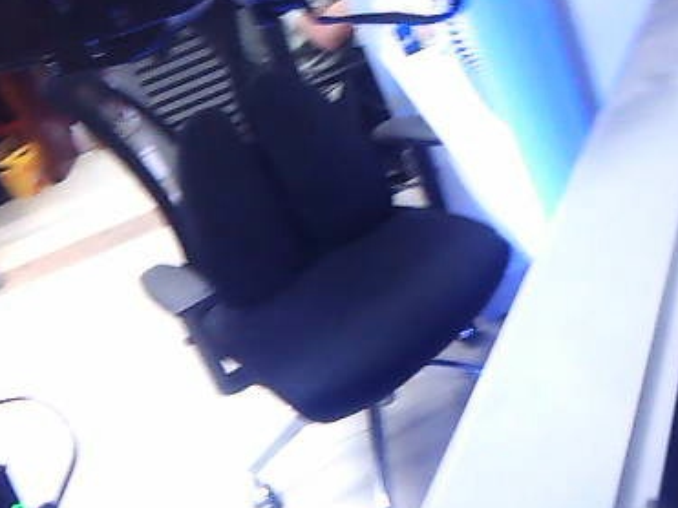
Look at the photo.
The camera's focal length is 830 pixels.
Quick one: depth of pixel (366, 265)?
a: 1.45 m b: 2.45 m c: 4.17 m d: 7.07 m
a
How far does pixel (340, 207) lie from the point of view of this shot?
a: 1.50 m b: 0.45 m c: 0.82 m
a
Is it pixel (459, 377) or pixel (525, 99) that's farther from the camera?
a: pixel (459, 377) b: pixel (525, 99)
a
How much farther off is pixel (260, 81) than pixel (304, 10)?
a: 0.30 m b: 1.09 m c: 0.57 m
b
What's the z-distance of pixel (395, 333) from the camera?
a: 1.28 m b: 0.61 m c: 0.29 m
a
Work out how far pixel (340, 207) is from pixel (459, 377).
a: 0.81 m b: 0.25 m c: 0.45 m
c
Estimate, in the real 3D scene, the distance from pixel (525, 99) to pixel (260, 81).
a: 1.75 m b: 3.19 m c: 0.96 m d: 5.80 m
c
